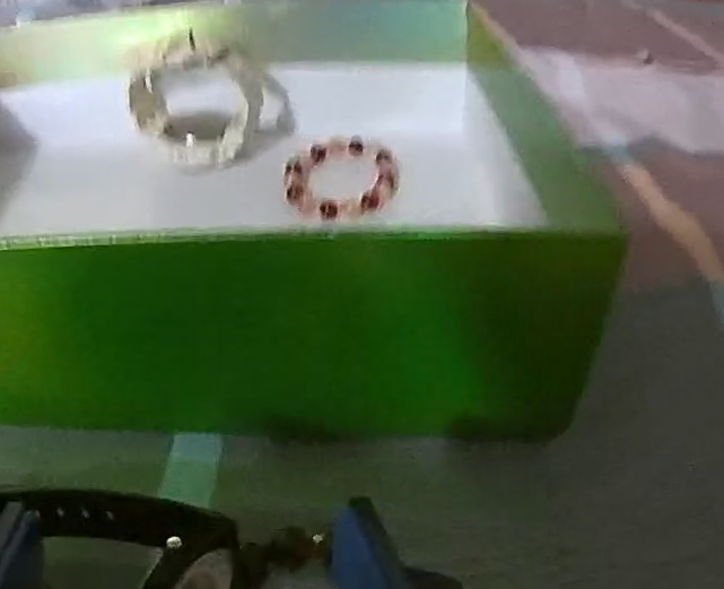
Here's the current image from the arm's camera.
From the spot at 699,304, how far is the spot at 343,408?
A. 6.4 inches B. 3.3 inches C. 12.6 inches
A. 6.4 inches
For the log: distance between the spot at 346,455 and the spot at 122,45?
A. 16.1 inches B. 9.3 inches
B. 9.3 inches
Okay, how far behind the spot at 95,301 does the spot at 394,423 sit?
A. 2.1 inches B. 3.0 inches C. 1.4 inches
C. 1.4 inches
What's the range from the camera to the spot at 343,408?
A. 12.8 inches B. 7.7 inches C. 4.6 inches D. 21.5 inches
B. 7.7 inches
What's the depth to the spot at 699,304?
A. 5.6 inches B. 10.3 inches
B. 10.3 inches
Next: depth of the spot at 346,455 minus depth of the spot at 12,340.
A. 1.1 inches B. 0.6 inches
A. 1.1 inches
